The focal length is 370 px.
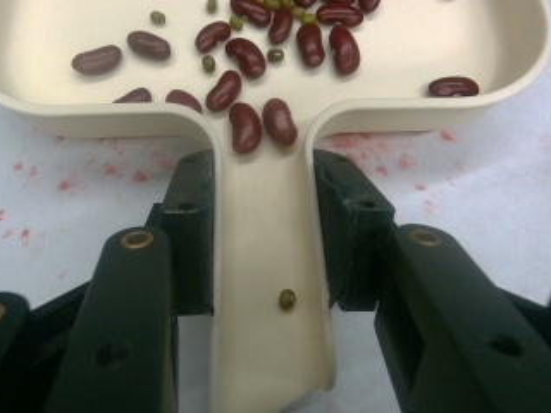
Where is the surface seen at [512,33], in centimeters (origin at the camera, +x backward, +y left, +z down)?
(-11.2, -6.7, -5.0)

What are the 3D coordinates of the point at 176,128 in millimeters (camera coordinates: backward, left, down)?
(-93, 25, -20)

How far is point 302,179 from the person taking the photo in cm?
9.7

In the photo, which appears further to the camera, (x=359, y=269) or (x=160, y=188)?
(x=160, y=188)

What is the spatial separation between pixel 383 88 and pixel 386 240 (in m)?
0.066

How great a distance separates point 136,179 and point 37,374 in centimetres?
7.9

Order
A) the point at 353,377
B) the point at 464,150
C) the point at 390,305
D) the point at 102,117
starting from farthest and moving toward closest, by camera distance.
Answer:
the point at 464,150 → the point at 353,377 → the point at 102,117 → the point at 390,305

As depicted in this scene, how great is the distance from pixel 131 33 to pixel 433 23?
0.097m

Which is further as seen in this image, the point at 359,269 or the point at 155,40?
the point at 155,40

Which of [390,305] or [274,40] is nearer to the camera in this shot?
[390,305]

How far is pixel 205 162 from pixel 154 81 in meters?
0.046

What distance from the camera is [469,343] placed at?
0.138 feet

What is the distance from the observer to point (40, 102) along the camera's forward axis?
0.103 metres

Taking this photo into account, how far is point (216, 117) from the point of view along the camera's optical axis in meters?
0.105

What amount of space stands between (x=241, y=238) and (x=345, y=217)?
0.123 ft

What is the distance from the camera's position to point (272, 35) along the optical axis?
113 mm

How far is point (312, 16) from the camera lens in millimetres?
122

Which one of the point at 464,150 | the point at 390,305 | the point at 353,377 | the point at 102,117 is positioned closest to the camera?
the point at 390,305

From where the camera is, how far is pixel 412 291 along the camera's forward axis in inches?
2.09

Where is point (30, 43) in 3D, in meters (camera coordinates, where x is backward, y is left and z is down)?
(-0.107, 0.075, -0.050)

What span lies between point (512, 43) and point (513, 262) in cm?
6.4

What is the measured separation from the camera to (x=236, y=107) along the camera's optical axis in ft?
0.328

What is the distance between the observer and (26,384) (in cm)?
4.2
